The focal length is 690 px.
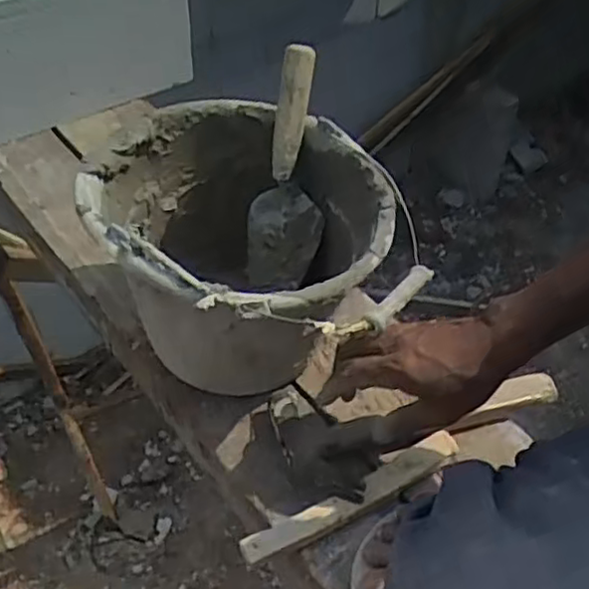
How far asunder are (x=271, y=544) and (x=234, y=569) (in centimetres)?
211.7

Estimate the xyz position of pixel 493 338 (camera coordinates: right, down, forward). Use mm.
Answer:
(159, 35, 555)

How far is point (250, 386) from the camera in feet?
2.296

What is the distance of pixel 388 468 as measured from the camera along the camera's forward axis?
0.659 metres

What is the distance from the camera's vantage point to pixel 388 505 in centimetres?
64.1

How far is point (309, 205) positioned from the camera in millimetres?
736

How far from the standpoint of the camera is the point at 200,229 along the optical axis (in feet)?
2.600

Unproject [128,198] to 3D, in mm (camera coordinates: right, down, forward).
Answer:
(-173, -100, 721)

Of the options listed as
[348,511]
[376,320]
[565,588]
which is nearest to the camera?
[565,588]

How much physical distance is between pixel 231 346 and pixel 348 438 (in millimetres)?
148

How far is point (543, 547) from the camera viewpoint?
210mm

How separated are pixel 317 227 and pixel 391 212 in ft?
0.451

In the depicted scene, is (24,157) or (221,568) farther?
(221,568)

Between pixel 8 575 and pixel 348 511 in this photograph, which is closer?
pixel 348 511

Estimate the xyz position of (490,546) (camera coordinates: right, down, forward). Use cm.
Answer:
(6.1, 7.8, 21.9)

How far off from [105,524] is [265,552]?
2320 millimetres

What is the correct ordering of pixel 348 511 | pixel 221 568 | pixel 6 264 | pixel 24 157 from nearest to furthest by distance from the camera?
pixel 348 511, pixel 24 157, pixel 6 264, pixel 221 568

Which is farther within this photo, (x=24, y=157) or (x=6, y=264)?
(x=6, y=264)

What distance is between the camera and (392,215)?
613 mm

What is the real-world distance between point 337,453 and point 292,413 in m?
0.059

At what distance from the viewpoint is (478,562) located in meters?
0.217

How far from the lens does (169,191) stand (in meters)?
0.756

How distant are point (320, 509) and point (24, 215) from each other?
56.1 cm
